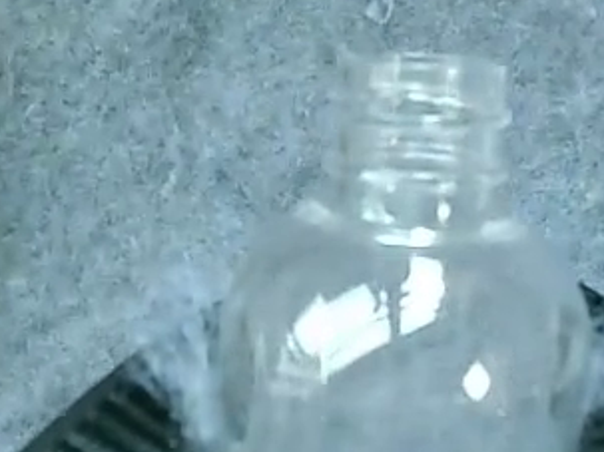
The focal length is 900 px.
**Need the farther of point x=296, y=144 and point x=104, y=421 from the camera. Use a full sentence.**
Looking at point x=296, y=144 and point x=104, y=421, the one further back is point x=296, y=144.

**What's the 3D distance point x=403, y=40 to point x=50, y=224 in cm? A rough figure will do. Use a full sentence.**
The estimated distance from point x=50, y=224 to point x=403, y=40 is 12 centimetres.

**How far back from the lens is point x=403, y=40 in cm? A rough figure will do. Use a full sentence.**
The depth of point x=403, y=40 is 25 centimetres.

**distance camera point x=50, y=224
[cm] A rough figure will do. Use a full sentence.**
The picture puts point x=50, y=224 at a depth of 28 centimetres.

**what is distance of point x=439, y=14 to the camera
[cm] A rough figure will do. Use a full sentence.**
The z-distance from the camera to point x=439, y=14 is 25 centimetres.

